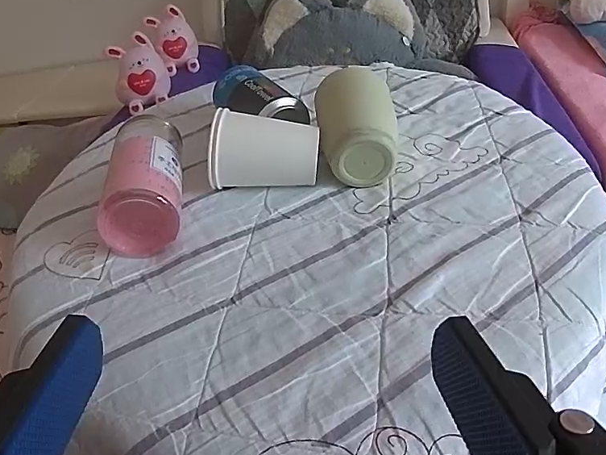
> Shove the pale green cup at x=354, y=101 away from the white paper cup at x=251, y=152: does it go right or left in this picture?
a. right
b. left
a
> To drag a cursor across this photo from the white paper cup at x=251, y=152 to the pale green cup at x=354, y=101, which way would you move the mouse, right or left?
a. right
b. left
a
